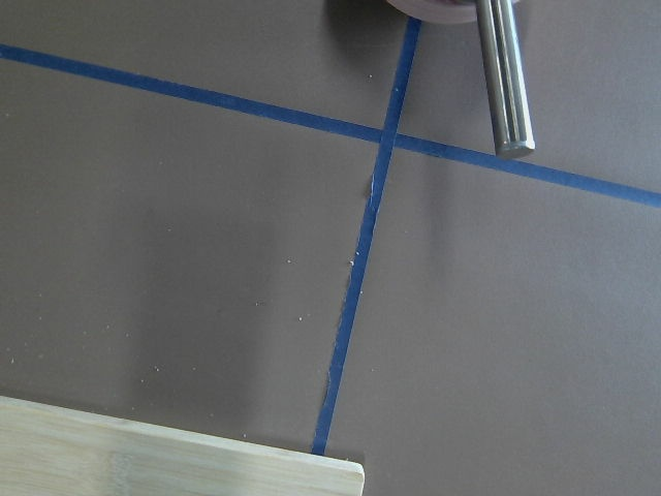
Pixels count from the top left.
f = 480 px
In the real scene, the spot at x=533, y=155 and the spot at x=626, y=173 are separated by 7.2 centimetres, point to point.
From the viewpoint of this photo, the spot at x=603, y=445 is 35.8 centimetres away.
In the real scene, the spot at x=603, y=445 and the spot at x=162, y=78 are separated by 42.6 centimetres, point to point.
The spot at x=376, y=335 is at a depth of 35.2 centimetres.
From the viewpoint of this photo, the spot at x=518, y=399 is 35.6 centimetres away.
